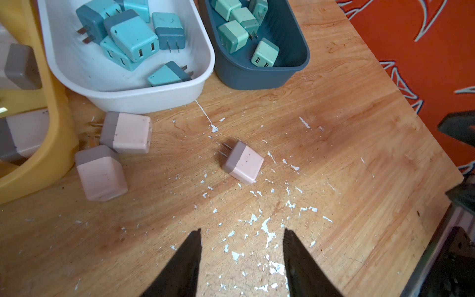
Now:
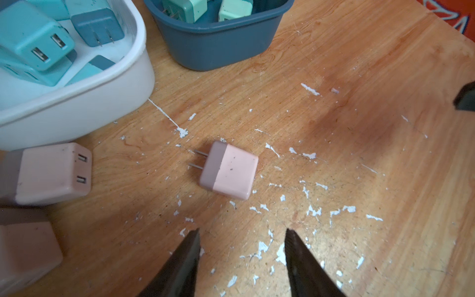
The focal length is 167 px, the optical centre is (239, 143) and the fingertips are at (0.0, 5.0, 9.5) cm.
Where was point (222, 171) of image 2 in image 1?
[240, 161]
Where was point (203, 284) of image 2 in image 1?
[212, 230]
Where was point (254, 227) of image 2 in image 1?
[251, 204]
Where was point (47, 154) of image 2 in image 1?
[133, 120]
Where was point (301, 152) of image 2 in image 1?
[289, 164]
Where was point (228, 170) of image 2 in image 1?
[244, 162]
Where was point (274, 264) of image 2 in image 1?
[259, 230]
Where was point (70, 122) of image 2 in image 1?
[151, 104]
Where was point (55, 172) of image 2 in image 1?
[137, 133]
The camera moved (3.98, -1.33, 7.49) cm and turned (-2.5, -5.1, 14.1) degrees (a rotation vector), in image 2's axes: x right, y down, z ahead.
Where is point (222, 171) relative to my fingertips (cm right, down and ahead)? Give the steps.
In image 1: (240, 161)
Lens distortion: small
Corrected for the turn = (240, 161) rotated by (2.5, 5.1, -14.1) degrees = (258, 151)
Parallax in x = 258 - 222 = 36 px
Pixels from centre = 258 - 239 = 19 px
Depth = (focal length * move right - pixels from centre * move ahead) / parallax = (167 * 3.98 - 19 * 7.49) / 36 = (664.66 - 142.31) / 36 = 522.35 / 36 = 14.5 cm
Right of the camera = (x - centre x) * depth / focal length = (222 - 239) * 14.5 / 167 = -1.5 cm
Down from the camera = (y - centre y) * depth / focal length = (171 - 143) * 14.5 / 167 = 2.4 cm
Offset = (right, down, depth) - fingertips = (-1.5, 2.4, 14.5) - (0.0, 5.0, 9.5) = (-1.5, -2.6, 5.0) cm
Between the fingers? no
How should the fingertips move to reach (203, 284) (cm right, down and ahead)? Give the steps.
In image 1: (212, 230)
Lens distortion: small
Corrected for the turn = (212, 230) rotated by (2.5, 5.1, -14.1) degrees = (248, 223)
Parallax in y = 223 - 284 = -61 px
Pixels from centre = 223 - 143 = 80 px
Depth = (focal length * move down - pixels from centre * move ahead) / parallax = (167 * (-1.33) - 80 * 7.49) / (-61) = (-222.11 - 599.2) / (-61) = -821.31 / (-61) = 13.5 cm
Right of the camera ≈ -3.0 cm
Down from the camera ≈ 10.7 cm
Offset = (right, down, depth) - fingertips = (-3.0, 10.7, 13.5) - (0.0, 5.0, 9.5) = (-3.0, 5.7, 4.0) cm
Between the fingers? no
